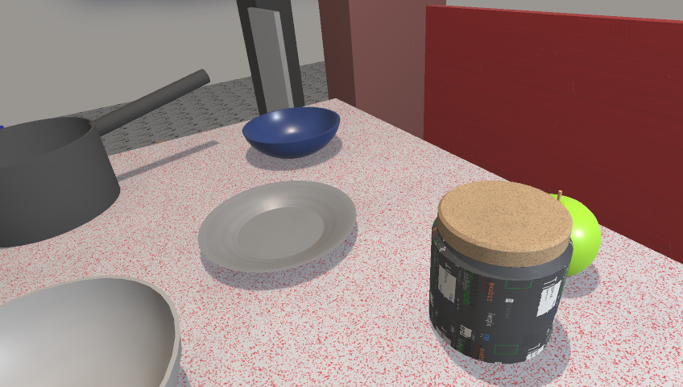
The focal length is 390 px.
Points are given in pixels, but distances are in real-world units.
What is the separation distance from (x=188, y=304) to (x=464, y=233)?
9.77 inches

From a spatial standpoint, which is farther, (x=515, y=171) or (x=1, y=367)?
(x=515, y=171)

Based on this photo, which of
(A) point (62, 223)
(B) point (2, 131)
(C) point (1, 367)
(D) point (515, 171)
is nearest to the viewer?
(C) point (1, 367)

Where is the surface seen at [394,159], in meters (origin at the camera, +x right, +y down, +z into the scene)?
(0.075, -0.048, 0.557)

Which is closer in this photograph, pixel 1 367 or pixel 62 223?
pixel 1 367

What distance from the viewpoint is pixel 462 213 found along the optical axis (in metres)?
0.26

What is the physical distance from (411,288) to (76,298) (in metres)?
0.26

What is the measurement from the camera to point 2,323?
0.910 feet

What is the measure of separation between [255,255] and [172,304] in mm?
133

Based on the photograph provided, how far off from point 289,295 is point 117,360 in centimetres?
13.6

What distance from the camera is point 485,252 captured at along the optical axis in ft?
0.75

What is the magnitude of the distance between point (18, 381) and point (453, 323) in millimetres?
304

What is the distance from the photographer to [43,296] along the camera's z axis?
28.8 cm

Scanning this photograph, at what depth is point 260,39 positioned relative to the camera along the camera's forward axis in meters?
2.62

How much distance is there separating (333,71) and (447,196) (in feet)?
4.74

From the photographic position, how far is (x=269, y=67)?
2.64 m

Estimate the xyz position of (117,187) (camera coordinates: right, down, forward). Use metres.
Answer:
(-0.304, -0.008, 0.535)

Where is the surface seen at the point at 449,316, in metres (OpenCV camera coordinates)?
(0.073, 0.084, 0.270)

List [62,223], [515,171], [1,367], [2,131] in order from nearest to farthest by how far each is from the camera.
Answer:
[1,367] → [62,223] → [2,131] → [515,171]

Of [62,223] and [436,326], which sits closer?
[436,326]

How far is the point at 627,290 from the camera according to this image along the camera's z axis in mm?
318

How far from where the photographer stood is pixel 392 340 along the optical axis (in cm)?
29.7

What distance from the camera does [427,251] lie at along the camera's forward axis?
382 mm
